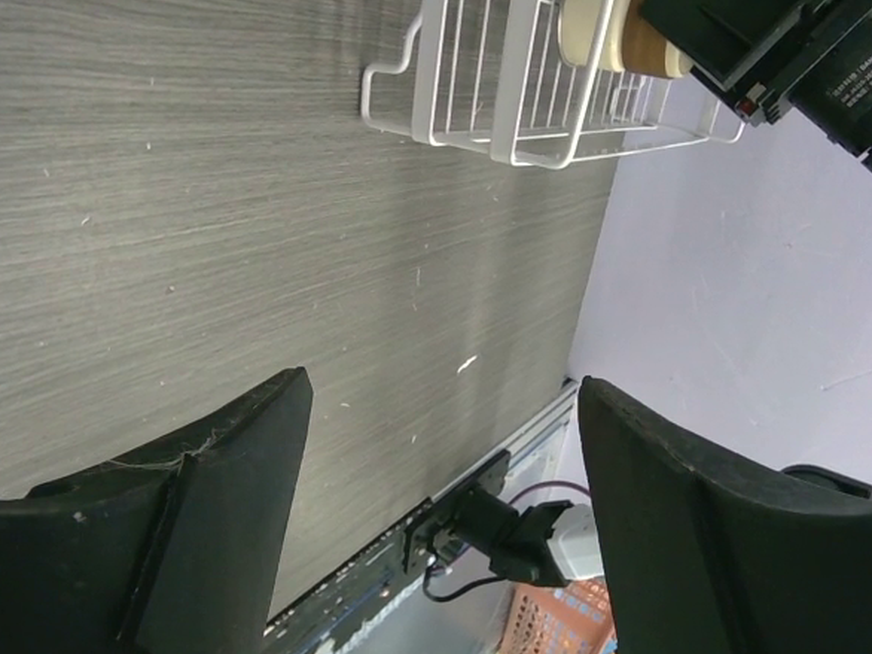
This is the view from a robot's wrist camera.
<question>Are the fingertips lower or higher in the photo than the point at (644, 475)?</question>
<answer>higher</answer>
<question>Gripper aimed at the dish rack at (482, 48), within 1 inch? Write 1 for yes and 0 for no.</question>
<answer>0</answer>
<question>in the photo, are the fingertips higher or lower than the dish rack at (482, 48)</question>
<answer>lower</answer>
